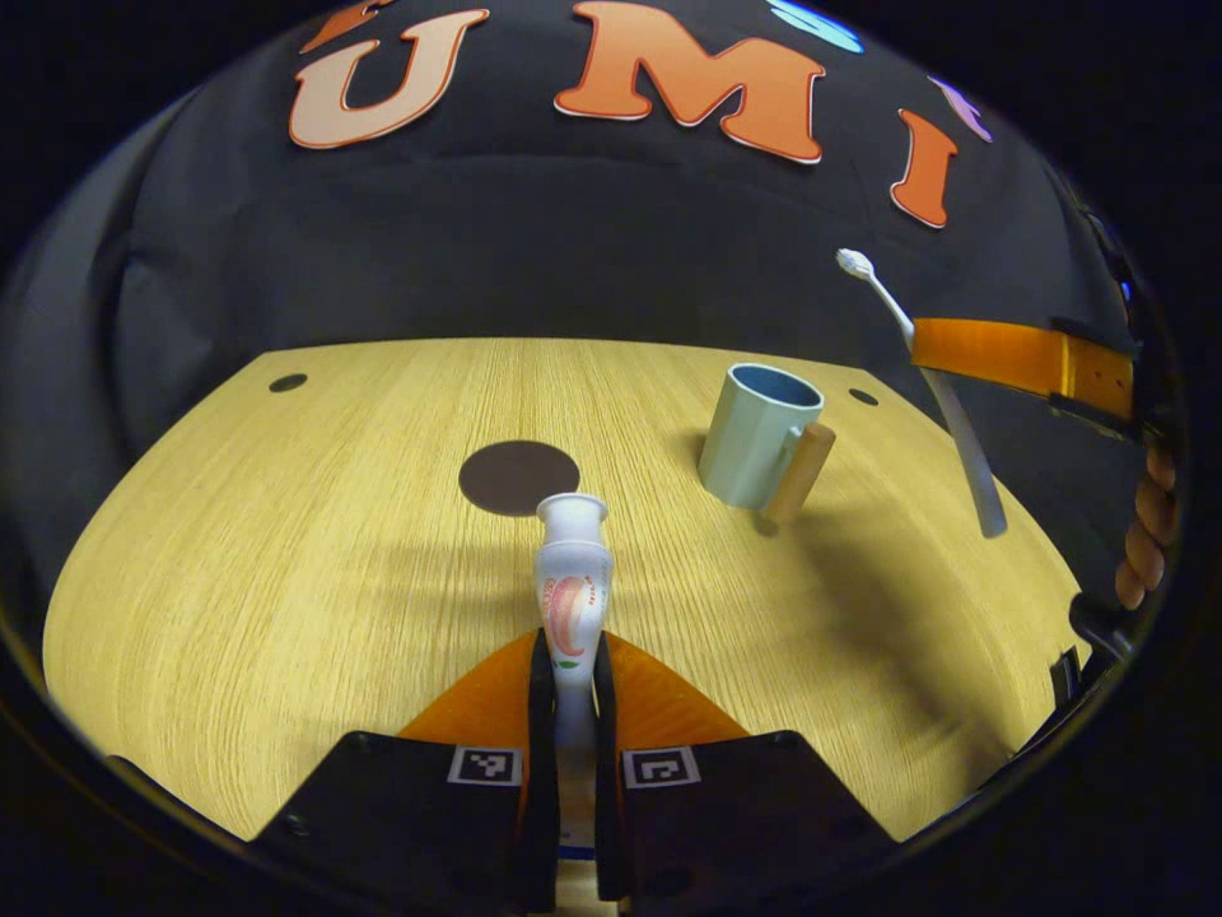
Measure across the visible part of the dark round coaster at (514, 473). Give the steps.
Physical size ≈ 9.5 cm
Edges: (458, 478), (578, 478)
Size in pixels = 578 − 458 = 120 px
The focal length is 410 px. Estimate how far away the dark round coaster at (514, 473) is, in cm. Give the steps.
Distance = focal length × physical size ÷ size in pixels = 410 × 9.5 ÷ 120 = 32.5 cm
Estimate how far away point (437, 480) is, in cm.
31.3
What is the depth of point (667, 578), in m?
0.246
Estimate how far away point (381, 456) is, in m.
0.334
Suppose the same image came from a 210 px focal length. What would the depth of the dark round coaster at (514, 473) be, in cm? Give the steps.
Distance = focal length × physical size ÷ size in pixels = 210 × 9.5 ÷ 120 = 16.6 cm
